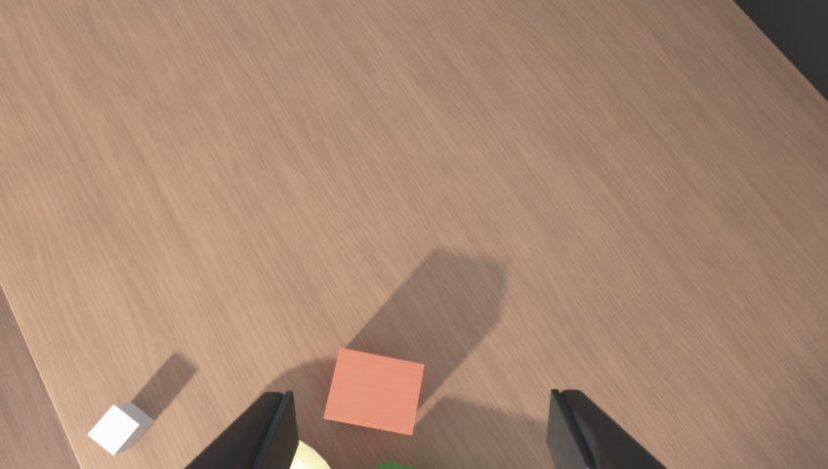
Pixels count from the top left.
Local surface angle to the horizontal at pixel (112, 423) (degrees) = 0
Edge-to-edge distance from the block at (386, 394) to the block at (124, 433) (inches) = 5.6
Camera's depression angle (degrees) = 72
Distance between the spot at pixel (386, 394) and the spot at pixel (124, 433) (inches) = 8.0
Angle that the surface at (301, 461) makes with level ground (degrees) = 46
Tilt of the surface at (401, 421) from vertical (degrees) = 90
